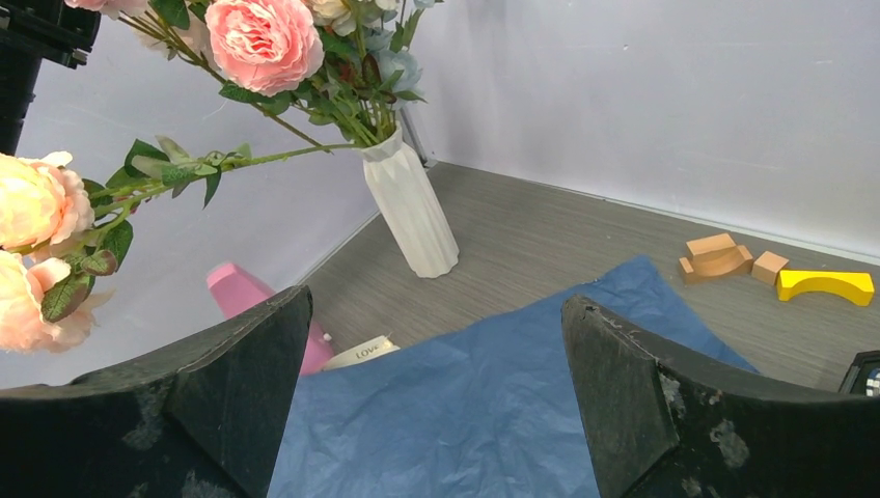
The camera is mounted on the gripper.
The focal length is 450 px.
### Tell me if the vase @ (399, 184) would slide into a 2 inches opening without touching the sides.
No

